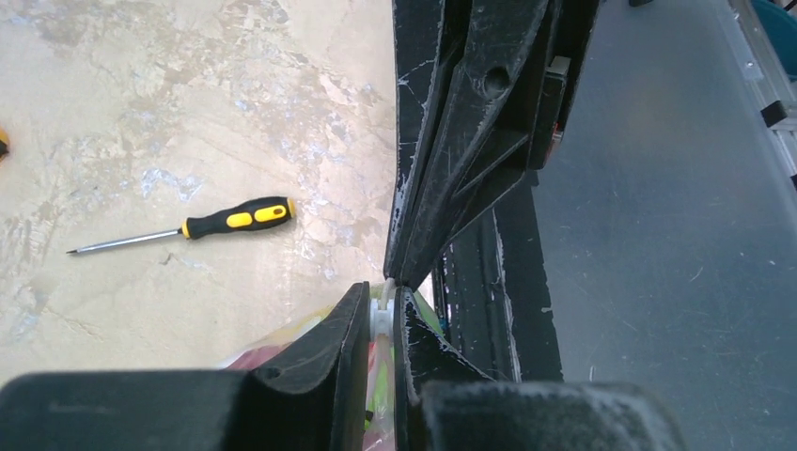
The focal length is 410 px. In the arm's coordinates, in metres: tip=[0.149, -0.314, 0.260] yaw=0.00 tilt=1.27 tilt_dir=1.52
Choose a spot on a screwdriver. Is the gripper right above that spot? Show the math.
Screwdriver: at (261, 213)
Where the gripper would land: (383, 294)
Gap right in the image ≈ -0.096 m
Gap up in the image ≈ 0.131 m
Image right, in the arm's axes = (cos(yaw), sin(yaw)) = (cos(0.00), sin(0.00)) = (1.000, 0.000)
Image up, in the arm's axes = (-sin(yaw), cos(yaw)) = (0.000, 1.000)
Move = gap right × image right + gap up × image up = -0.096 × (1.000, 0.000) + 0.131 × (0.000, 1.000) = (-0.096, 0.131) m
New position = tip + move = (0.149, -0.314) + (-0.096, 0.131) = (0.053, -0.183) m
Distance to move = √((-0.096)² + 0.131²) = 0.162 m
Lined up (within 0.02 m)? 0.162 ≥ 0.02, so no
